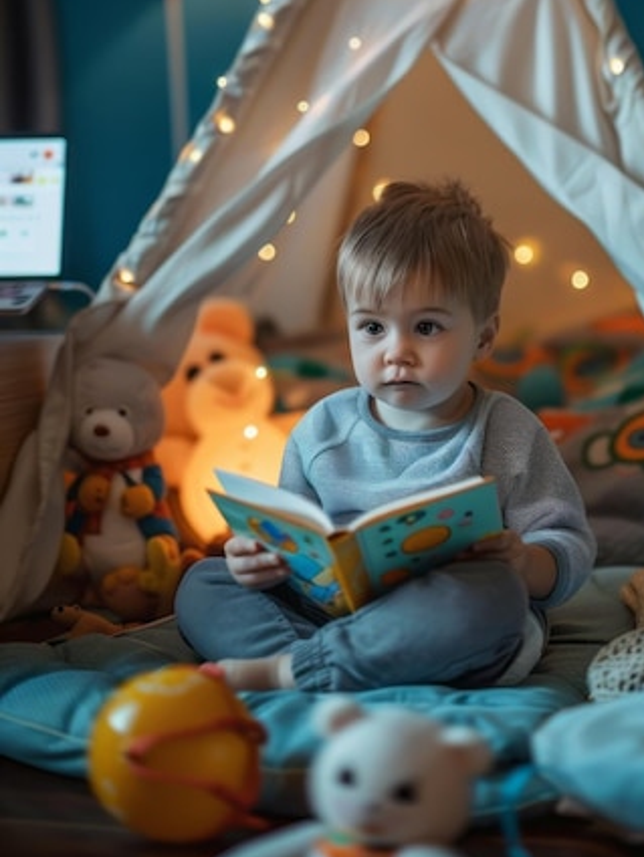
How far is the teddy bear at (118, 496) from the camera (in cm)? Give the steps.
Edge pixels: (138, 366), (109, 630)
True span ≈ 39.4 cm
Span in pixels = √((138 − 109)² + (630 − 366)²) = 266 px
Focal length ≈ 1550 px
Depth = focal length × true span / span in pixels = 1550 × 39.4 / 266 = 229.6 cm
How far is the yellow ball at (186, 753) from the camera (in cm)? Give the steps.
Edge pixels: (176, 665), (176, 843)
True span ≈ 15.4 cm
Span in pixels = 843 − 665 = 178 px
Depth = focal length × true span / span in pixels = 1550 × 15.4 / 178 = 134.1 cm
